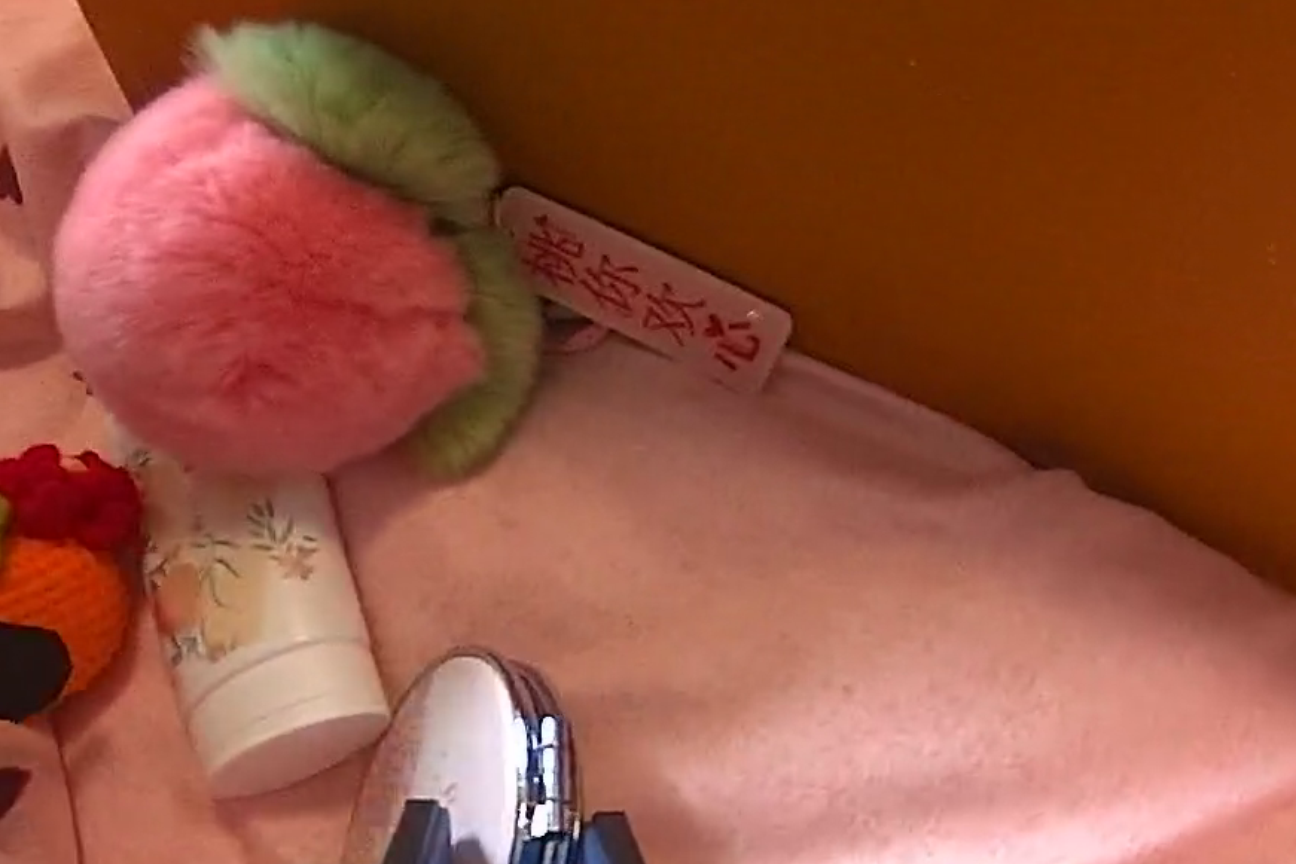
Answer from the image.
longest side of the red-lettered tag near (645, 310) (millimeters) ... 56
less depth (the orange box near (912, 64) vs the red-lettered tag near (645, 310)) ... orange box
